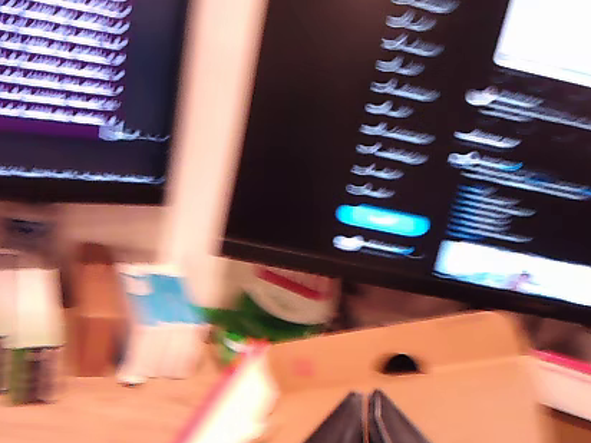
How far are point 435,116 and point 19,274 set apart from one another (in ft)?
1.199

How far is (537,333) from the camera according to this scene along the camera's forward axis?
0.702 meters

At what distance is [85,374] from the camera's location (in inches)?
20.85

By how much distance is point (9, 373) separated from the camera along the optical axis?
1.537 ft

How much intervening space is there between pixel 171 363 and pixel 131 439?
0.296ft

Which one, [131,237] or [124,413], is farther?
[131,237]

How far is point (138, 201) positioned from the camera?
22.74 inches

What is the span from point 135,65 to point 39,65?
7.1 cm

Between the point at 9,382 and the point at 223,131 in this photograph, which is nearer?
the point at 9,382

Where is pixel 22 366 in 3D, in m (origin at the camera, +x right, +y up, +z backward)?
(-0.191, -0.102, -0.468)

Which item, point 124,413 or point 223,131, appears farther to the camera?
point 223,131

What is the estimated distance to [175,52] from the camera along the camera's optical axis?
55.3 cm

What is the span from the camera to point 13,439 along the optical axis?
0.442 metres

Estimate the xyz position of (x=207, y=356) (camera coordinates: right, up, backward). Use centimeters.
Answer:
(-8.0, -12.3, -59.2)

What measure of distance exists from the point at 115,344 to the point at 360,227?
0.739ft

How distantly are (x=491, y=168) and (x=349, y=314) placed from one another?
233 mm

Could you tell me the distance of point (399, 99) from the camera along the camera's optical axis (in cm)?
50.8

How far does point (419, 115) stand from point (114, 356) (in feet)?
1.043

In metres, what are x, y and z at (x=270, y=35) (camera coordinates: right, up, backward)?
(-0.018, 0.137, -0.496)

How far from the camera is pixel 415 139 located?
1.691ft

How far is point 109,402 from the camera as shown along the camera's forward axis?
50.1 centimetres
